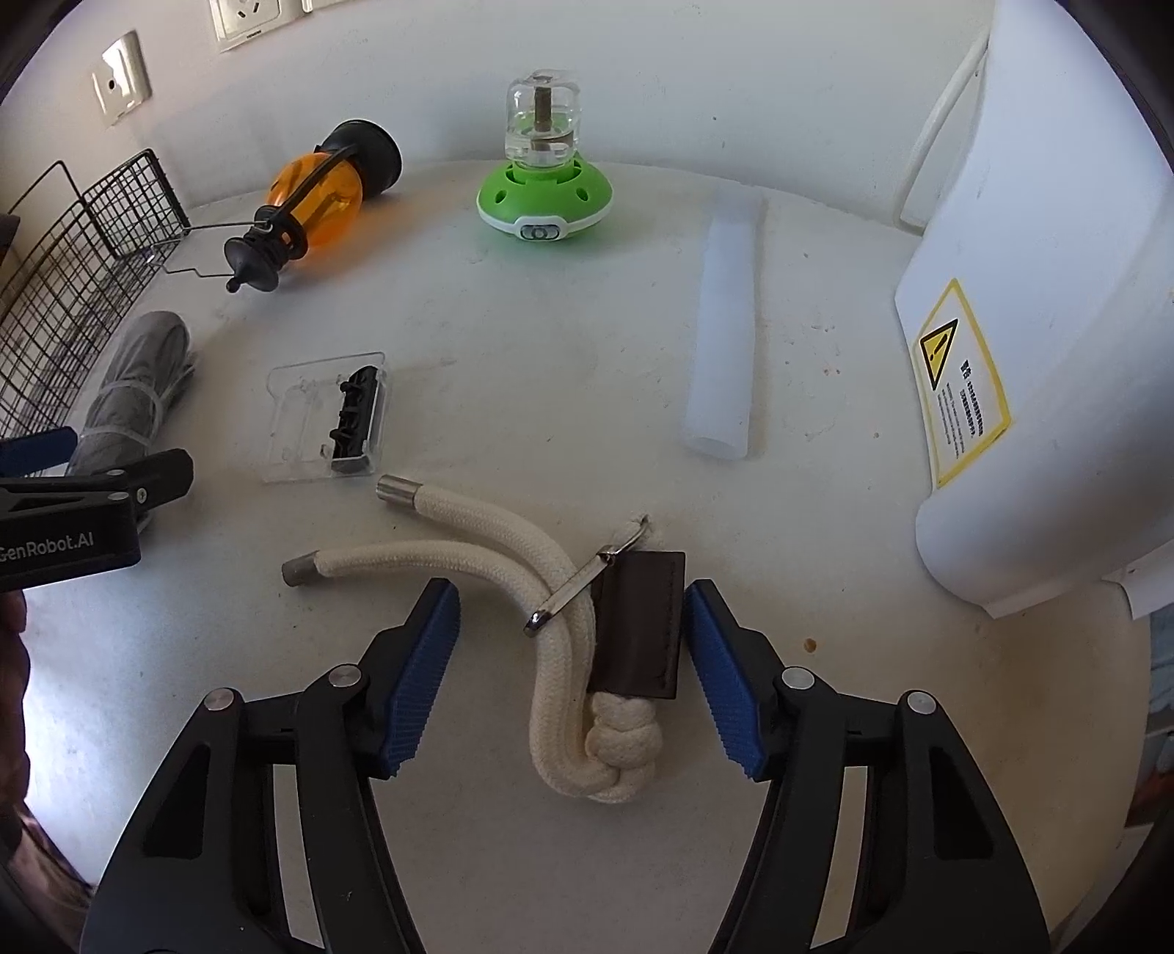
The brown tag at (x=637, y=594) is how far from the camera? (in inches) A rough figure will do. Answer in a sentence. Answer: The brown tag at (x=637, y=594) appears at a camera distance of 4 in.
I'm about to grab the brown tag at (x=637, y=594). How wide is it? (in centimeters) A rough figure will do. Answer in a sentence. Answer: The true width of the brown tag at (x=637, y=594) is 2 cm.
